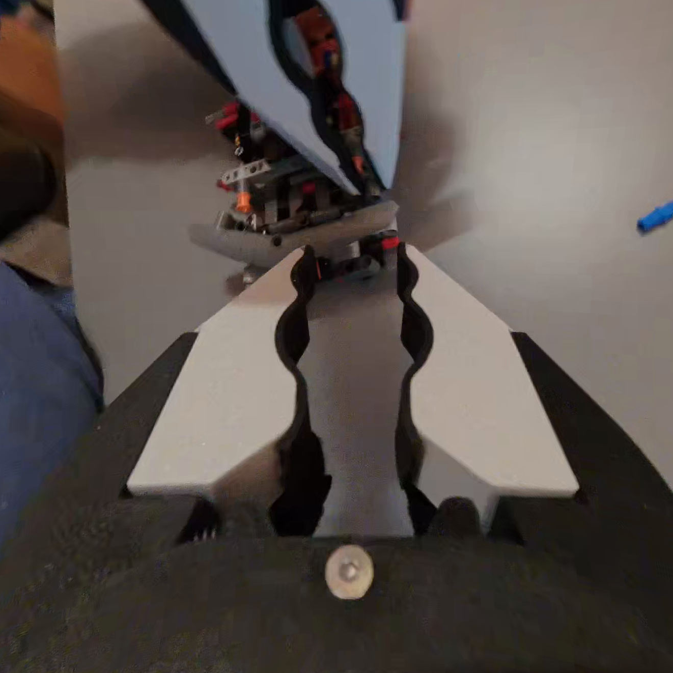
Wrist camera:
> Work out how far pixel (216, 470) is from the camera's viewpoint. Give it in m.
0.068
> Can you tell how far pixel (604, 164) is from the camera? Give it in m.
0.161
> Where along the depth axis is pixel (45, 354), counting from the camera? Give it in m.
0.241
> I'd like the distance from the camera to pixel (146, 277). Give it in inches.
10.8
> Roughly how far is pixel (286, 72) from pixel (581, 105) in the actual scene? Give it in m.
0.133
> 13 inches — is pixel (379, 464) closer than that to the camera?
Yes.
